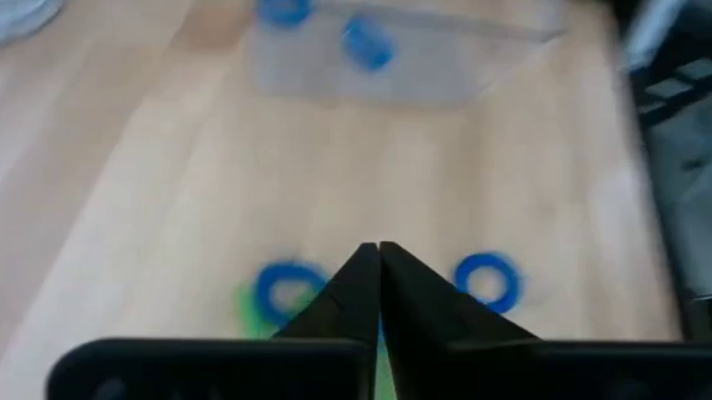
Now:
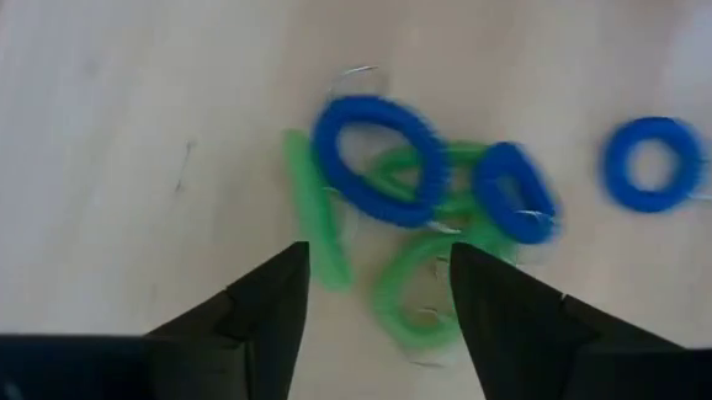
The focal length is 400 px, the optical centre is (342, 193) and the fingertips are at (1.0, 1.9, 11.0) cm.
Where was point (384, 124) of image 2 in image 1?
[297, 278]
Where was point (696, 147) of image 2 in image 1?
[514, 269]
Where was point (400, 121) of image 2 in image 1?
[306, 275]
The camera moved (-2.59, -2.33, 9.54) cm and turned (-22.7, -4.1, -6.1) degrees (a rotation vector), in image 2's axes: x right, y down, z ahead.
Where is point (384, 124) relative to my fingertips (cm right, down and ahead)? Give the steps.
Match in image 1: (297, 278)
Lens distortion: small
With the camera's turn undone = (297, 278) rotated by (22.7, 4.1, 6.1) degrees = (326, 114)
Shift in x = 326 - 384 = -58 px
Pixels from centre = 326 - 342 = -16 px
Depth = (focal length * move right - pixels from centre * move ahead) / shift = (400 * (-2.59) - (-16) * 9.54) / (-58) = (-1036 - (-152.64)) / (-58) = -883.36 / (-58) = 15.2 cm
Right of the camera = (x - centre x) * depth / focal length = (384 - 342) * 15.2 / 400 = 1.6 cm
Down from the camera = (y - centre y) * depth / focal length = (124 - 193) * 15.2 / 400 = -2.6 cm
Offset = (right, down, depth) - fingertips = (1.6, -2.6, 15.2) - (1.0, 1.9, 11.0) = (0.6, -4.5, 4.2) cm
Is that point where the fingertips would close? no
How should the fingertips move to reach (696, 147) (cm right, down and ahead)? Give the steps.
Match in image 1: (514, 269)
Lens distortion: small
With the camera's turn undone = (514, 269) rotated by (22.7, 4.1, 6.1) degrees = (547, 129)
Shift in x = 547 - 696 = -149 px
Pixels from centre = 547 - 342 = 205 px
Depth = (focal length * move right - pixels from centre * move ahead) / shift = (400 * (-2.59) - 205 * 9.54) / (-149) = (-1036 - 1955.7) / (-149) = -2991.7 / (-149) = 20.1 cm
Right of the camera ~ 18.0 cm
Down from the camera ~ -2.4 cm
Offset = (right, down, depth) - fingertips = (18.0, -2.4, 20.1) - (1.0, 1.9, 11.0) = (17.0, -4.3, 9.1) cm
Is that point where the fingertips would close? no
